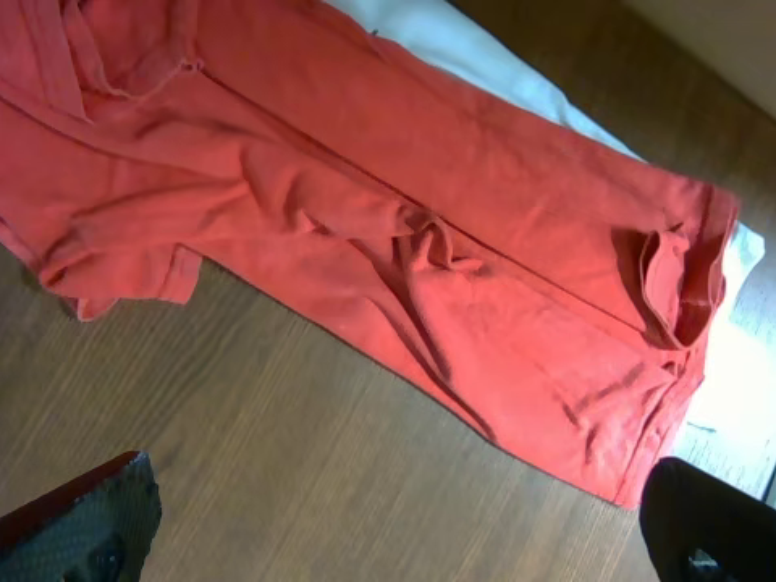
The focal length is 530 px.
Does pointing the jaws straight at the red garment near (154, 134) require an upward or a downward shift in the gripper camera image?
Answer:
up
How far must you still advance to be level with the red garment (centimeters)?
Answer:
20.7 cm
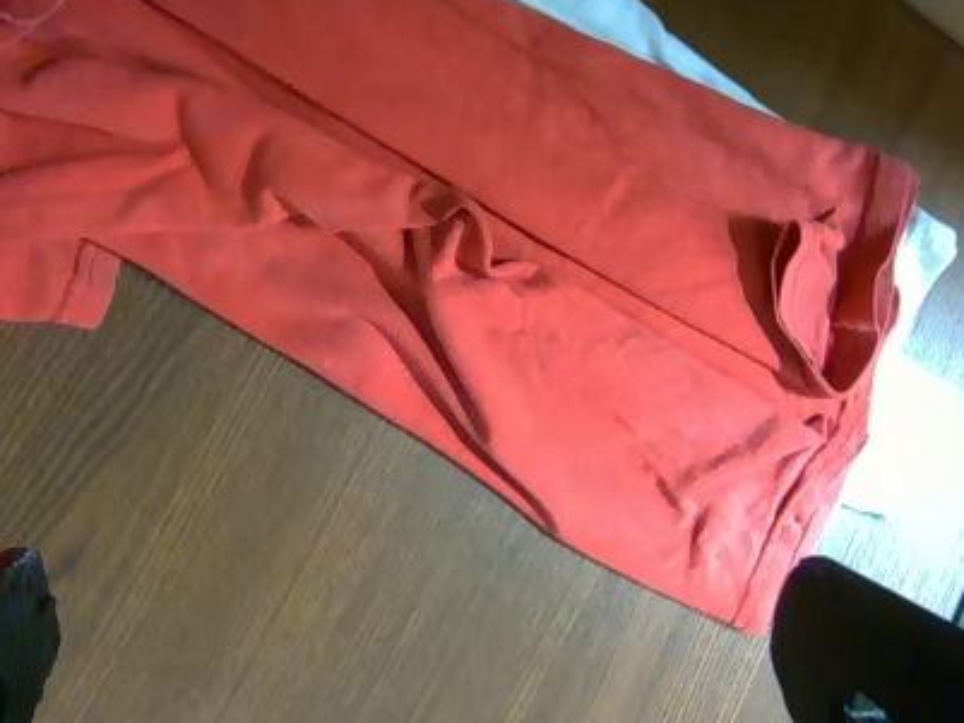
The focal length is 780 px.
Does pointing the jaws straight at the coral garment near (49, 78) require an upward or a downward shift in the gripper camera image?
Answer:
up
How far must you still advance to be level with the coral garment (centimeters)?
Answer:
20.7 cm
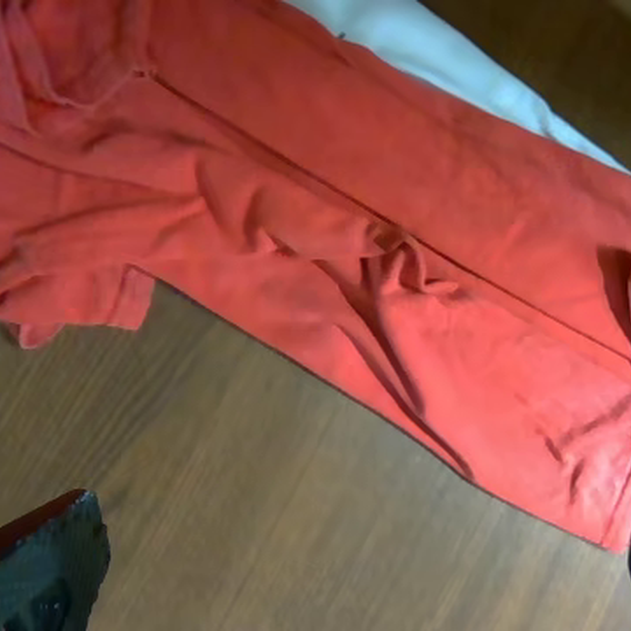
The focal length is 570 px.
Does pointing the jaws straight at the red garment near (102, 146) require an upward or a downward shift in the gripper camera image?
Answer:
up
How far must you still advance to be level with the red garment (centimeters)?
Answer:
20.8 cm
